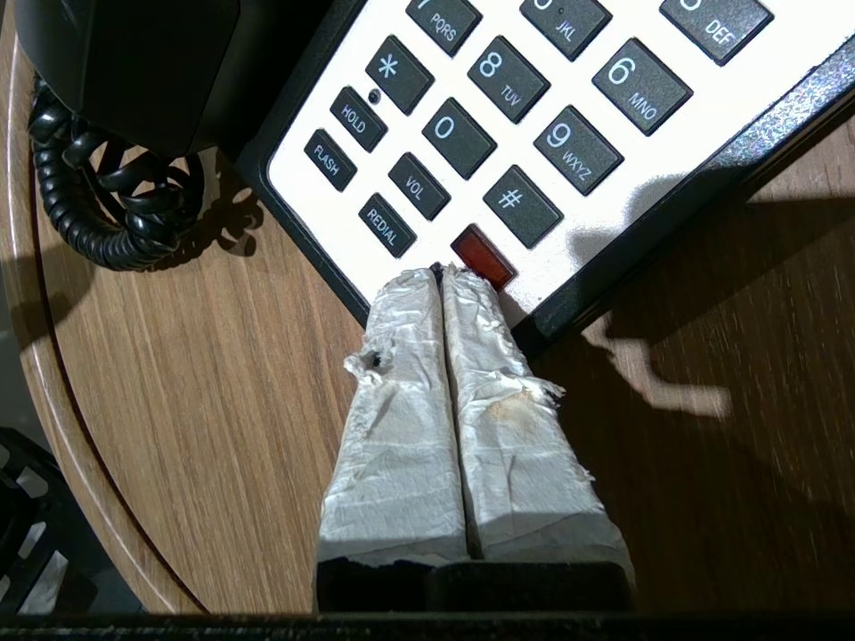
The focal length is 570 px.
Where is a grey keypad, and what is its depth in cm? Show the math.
Pixel: (637, 81)
Opposite edges: (612, 56), (670, 114)
Size in the image = sqrt((670 - 612)^2 + (114 - 56)^2) = 82 px
Real size ≈ 1.5 cm
Depth = focal length * real size / size in the image = 570 * 1.5 / 82 = 10.4 cm
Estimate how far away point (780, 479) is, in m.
0.136
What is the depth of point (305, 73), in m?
0.136
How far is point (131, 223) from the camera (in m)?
0.173
